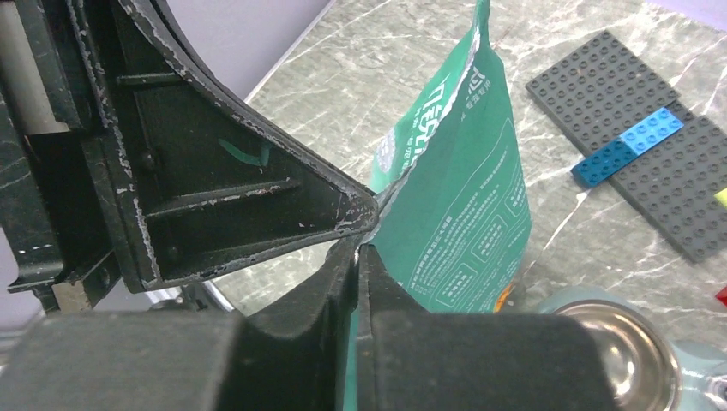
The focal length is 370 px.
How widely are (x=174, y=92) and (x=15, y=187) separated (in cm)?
4.6

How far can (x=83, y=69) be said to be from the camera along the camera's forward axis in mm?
95

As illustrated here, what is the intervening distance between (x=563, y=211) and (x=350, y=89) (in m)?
0.36

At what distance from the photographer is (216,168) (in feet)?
0.41

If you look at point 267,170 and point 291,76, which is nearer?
point 267,170

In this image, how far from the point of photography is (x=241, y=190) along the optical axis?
0.414 feet

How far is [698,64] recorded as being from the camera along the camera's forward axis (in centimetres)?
47.3

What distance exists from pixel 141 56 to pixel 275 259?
0.46 metres

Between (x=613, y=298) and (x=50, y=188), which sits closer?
(x=50, y=188)

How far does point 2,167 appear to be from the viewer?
8.7cm

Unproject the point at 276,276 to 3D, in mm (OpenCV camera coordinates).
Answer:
(-136, 106, 539)

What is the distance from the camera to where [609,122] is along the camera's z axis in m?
0.46

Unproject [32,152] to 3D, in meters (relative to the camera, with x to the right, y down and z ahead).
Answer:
(-0.082, -0.012, 0.090)

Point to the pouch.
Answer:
(463, 214)

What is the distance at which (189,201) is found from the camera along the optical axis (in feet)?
0.39

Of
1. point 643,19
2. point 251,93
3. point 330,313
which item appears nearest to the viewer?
point 330,313

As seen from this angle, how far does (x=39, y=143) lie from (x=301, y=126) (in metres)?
0.52

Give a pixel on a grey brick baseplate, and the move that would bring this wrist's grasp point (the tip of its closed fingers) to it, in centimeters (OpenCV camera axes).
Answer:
(604, 86), offset (30.8, -17.1, 32.6)

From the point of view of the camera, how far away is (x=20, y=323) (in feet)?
2.02
